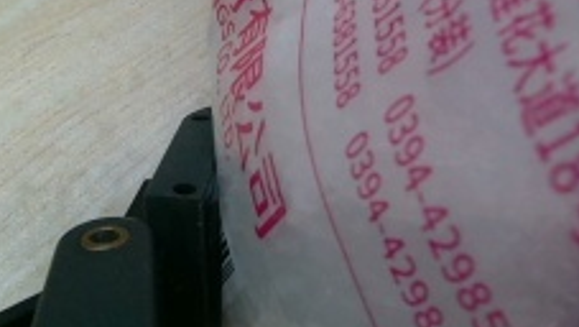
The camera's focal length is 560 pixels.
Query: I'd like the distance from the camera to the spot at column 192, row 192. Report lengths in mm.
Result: 80
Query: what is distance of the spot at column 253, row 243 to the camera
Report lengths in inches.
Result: 2.9
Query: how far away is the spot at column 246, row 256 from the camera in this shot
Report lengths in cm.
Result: 7.6
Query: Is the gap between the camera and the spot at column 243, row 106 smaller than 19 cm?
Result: yep
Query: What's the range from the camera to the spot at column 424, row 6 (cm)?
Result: 5.5
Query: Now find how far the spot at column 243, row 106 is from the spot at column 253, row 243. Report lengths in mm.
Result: 19
